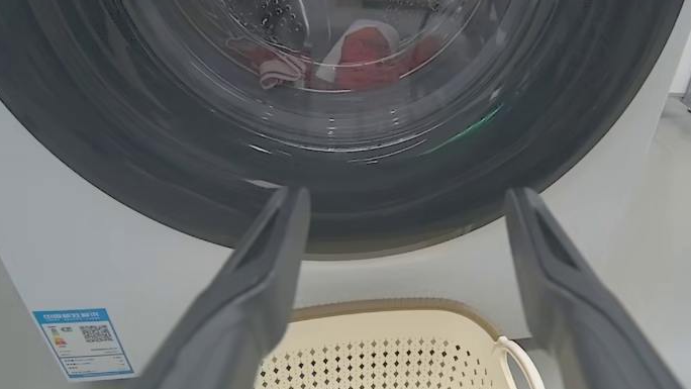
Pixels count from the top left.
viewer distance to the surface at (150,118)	0.339 m
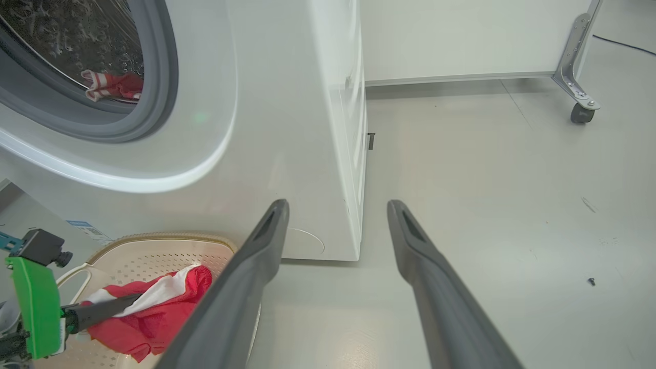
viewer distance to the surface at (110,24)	0.483 m
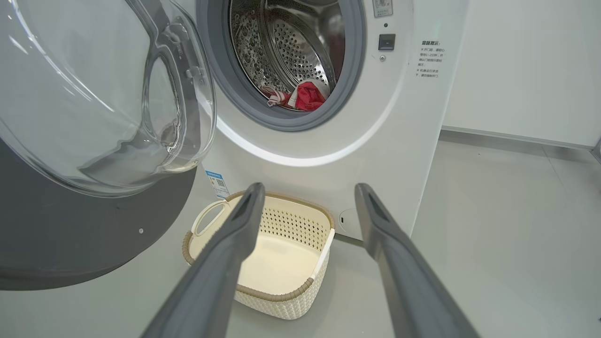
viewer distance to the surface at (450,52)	0.270 m
